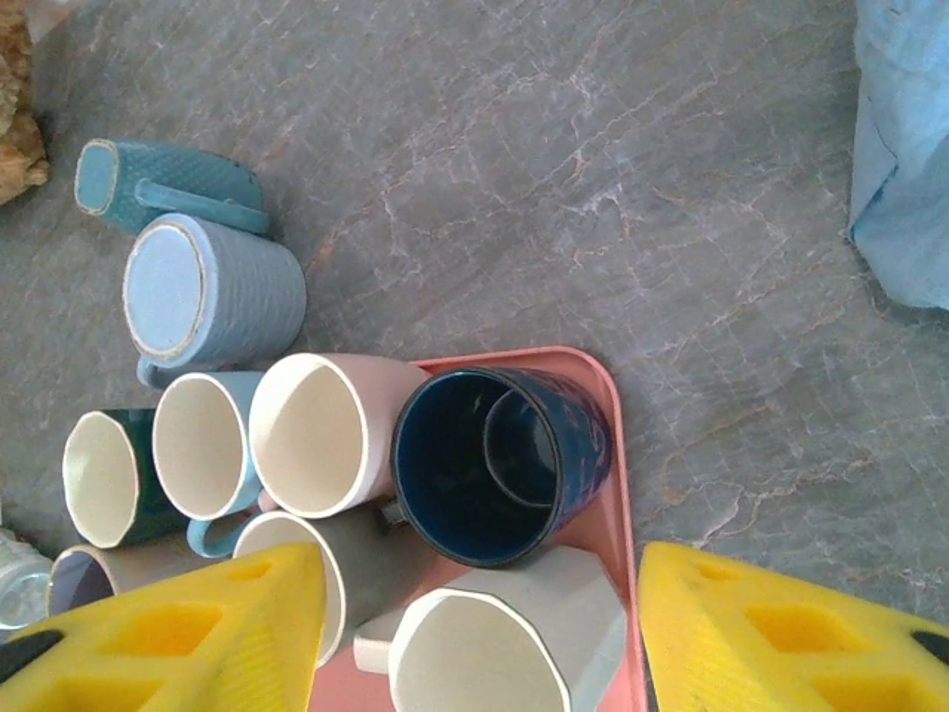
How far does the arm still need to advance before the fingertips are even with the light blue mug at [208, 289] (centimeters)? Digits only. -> 26.9
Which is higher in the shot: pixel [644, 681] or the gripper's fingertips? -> the gripper's fingertips
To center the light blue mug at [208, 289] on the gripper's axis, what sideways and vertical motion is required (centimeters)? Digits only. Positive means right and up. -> (-16.9, -5.0)
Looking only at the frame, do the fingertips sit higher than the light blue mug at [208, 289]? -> no
